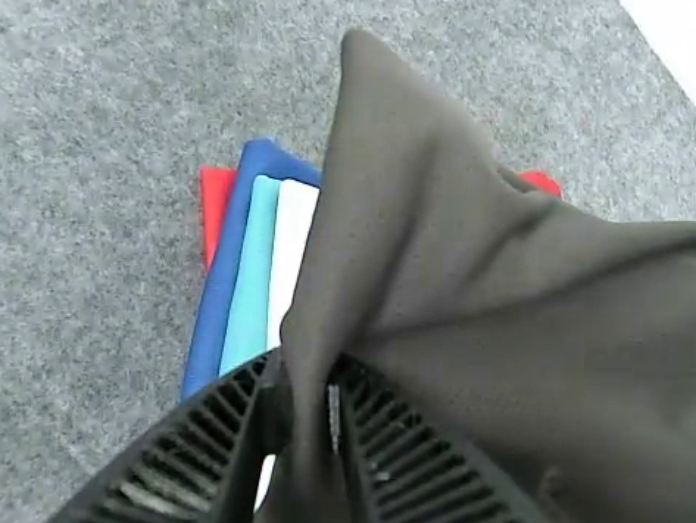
farther one between the surface at (x=695, y=170) and the surface at (x=225, y=357) = The surface at (x=695, y=170).
the surface at (x=103, y=288) distance from viewpoint = 27.3cm.
viewer distance to the surface at (x=236, y=37) = 32.0cm.
the surface at (x=509, y=143) depth from viewpoint = 37.1cm.
the surface at (x=265, y=27) range from camera = 32.8cm.
